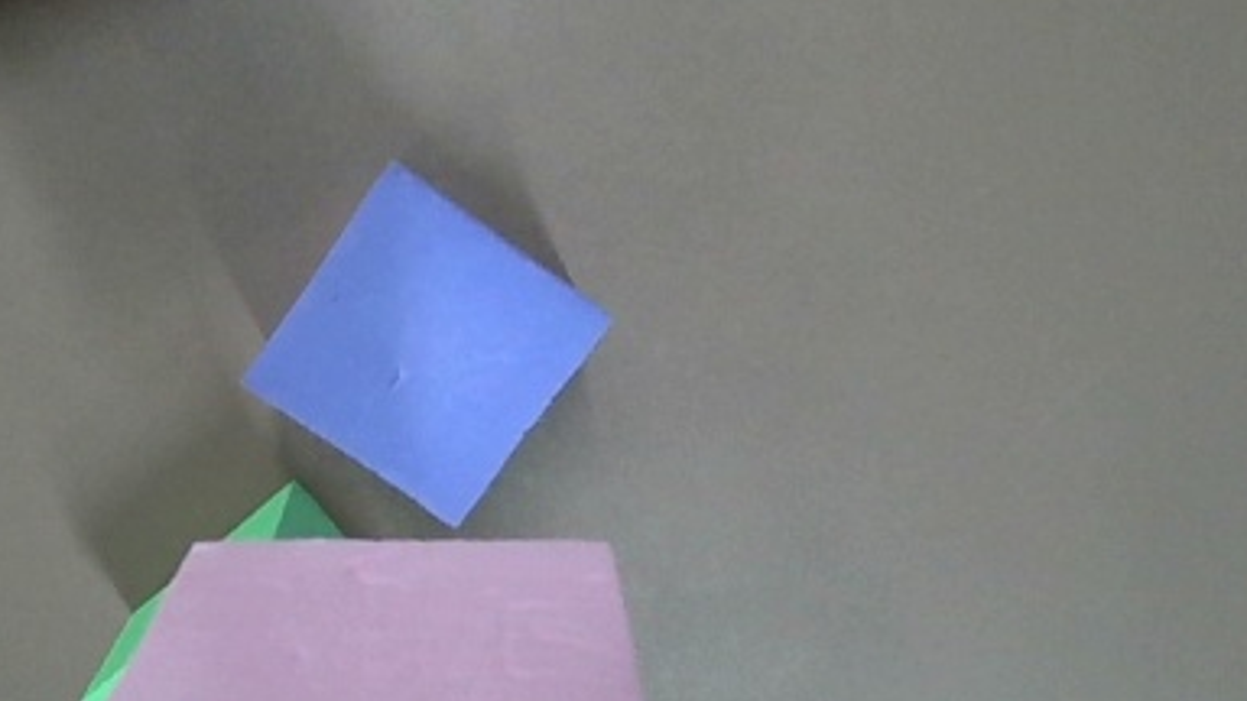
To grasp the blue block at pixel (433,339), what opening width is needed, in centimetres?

5.8 centimetres

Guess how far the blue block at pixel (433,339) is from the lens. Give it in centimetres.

27.9 centimetres

